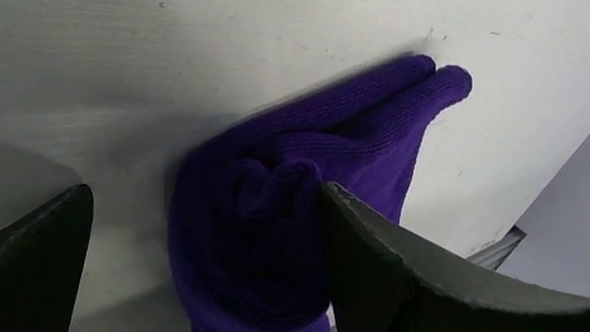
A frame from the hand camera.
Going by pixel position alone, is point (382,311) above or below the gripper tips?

below

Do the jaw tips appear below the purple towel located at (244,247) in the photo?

no

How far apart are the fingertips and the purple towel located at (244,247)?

approx. 2.7 cm

